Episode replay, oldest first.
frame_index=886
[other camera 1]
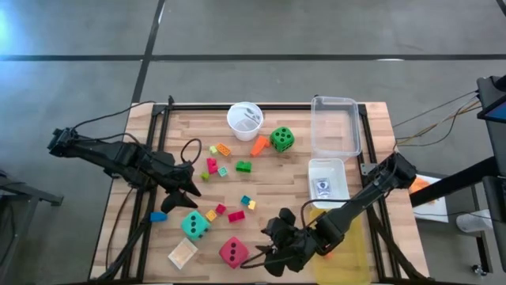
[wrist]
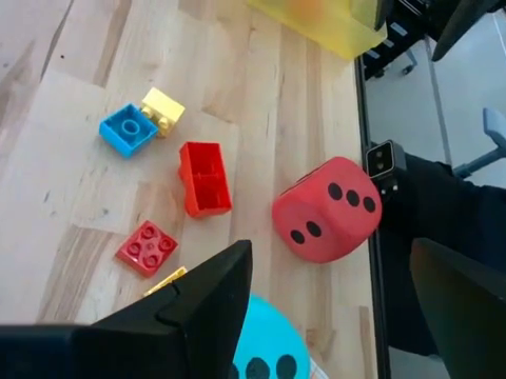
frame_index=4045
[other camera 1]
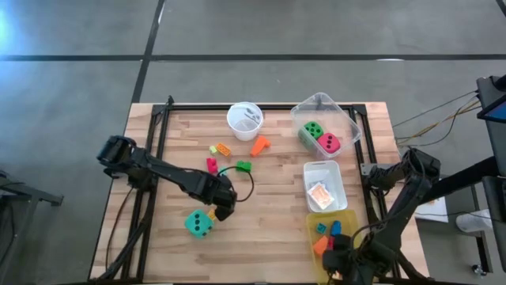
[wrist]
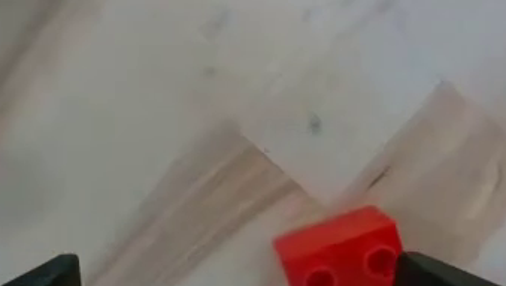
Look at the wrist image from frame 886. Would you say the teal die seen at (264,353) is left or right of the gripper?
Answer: Left for the teal die seen at (264,353).
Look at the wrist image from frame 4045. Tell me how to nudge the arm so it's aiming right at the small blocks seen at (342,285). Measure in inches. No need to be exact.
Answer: Go 1 inch to the right and 0 inches down.
